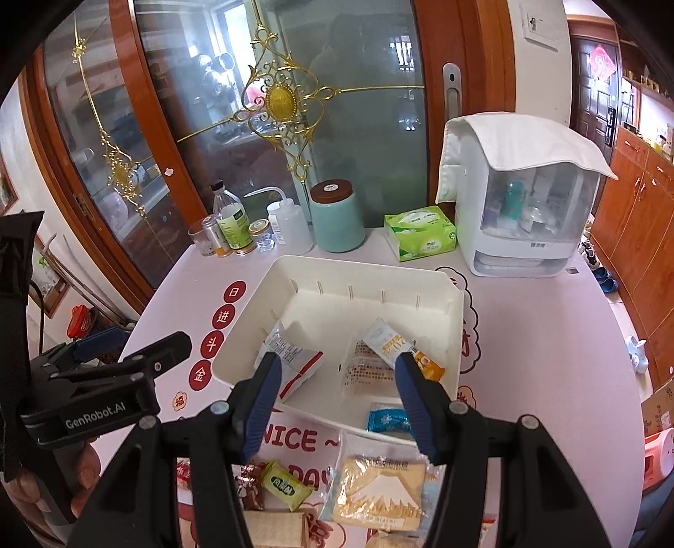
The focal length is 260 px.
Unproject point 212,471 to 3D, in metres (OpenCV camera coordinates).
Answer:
(-0.033, 0.048, 0.050)

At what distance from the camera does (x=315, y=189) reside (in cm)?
50.5

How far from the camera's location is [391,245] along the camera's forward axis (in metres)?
0.54

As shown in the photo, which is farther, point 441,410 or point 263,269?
point 263,269

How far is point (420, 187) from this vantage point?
551mm

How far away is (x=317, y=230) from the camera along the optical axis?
0.54m

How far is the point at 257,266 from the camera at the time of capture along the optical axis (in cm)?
58.5

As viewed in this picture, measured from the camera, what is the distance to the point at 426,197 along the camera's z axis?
0.56 meters

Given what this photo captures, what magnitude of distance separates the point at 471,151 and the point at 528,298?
288 millimetres

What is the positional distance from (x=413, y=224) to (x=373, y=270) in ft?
0.52

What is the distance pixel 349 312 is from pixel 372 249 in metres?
0.17

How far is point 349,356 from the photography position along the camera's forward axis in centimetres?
37.9

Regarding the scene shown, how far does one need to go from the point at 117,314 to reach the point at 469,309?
179.3cm

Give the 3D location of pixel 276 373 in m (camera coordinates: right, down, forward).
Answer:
(-0.028, 0.038, 0.111)

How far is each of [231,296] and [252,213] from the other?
0.23 m

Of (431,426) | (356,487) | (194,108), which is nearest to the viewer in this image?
(431,426)

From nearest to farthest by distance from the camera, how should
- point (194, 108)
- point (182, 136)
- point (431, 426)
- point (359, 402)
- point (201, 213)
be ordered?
point (431, 426)
point (359, 402)
point (194, 108)
point (182, 136)
point (201, 213)

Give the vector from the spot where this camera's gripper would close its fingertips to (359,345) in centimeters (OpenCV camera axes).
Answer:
(2.9, 4.2, 22.5)

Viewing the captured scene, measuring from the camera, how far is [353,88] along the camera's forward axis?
395 mm

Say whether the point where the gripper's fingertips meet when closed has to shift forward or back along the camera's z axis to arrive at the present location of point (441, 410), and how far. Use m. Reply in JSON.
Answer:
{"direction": "back", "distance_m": 0.051}

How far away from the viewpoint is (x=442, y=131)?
42.1 centimetres

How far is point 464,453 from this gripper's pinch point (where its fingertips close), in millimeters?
82

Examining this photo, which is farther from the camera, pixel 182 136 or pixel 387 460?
pixel 182 136

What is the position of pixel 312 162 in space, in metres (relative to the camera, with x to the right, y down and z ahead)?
(-0.058, -0.290, 0.535)

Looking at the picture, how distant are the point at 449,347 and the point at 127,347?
28.22 inches

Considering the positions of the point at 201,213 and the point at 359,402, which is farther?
the point at 201,213

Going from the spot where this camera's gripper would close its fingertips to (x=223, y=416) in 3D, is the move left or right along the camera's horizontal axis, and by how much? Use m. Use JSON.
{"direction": "left", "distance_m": 0.039}
